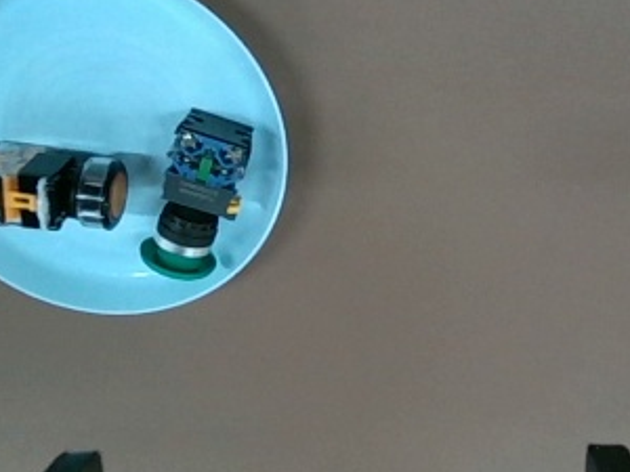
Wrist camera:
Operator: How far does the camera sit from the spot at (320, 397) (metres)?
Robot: About 0.487 m from the camera.
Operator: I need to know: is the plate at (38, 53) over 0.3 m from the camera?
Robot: Yes.
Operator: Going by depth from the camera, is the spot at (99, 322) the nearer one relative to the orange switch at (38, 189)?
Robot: No.
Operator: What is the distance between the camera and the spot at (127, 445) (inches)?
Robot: Roughly 20.3 in.
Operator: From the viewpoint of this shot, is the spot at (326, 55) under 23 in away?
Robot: Yes.
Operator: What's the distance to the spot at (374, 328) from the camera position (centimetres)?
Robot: 46.1 cm or so.
